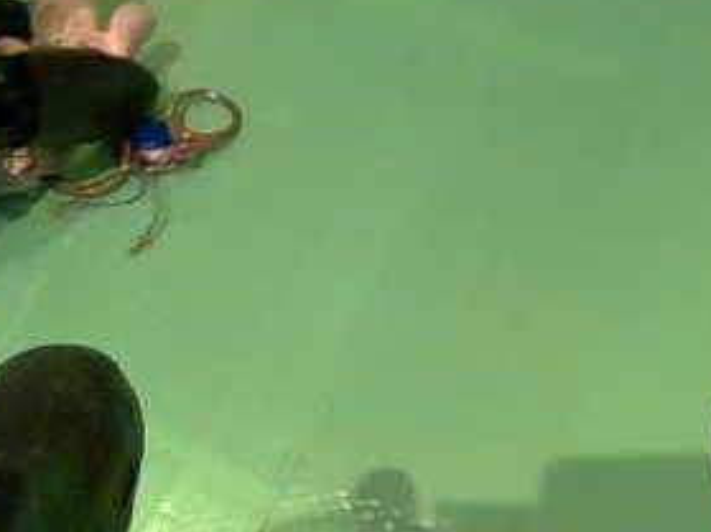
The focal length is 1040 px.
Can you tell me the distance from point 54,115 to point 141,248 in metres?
0.04

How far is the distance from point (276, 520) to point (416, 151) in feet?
0.41

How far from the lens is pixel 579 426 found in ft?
0.91

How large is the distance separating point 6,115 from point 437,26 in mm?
146

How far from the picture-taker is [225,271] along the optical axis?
0.995 feet

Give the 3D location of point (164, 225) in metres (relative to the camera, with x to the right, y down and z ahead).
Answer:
(-0.057, -0.012, 0.312)

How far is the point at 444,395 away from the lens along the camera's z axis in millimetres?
281

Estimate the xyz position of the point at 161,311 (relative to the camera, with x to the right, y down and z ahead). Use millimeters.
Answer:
(-56, 14, 296)

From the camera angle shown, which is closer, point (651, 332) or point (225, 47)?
point (651, 332)

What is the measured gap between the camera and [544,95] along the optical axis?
13.28 inches

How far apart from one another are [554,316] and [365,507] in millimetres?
78

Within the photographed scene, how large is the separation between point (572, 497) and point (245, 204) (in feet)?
0.43

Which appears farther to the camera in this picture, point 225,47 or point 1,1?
point 225,47

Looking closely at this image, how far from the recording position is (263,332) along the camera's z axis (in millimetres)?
293

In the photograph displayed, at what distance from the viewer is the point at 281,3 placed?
360 mm

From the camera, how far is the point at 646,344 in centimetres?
28.9

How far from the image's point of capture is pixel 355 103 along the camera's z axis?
33.6 centimetres

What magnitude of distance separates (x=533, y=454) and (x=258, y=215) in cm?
10.9

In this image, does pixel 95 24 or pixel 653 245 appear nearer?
pixel 653 245

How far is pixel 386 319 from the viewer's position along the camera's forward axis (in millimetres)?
294

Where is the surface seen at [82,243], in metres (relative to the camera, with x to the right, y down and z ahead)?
(-0.081, -0.006, 0.309)
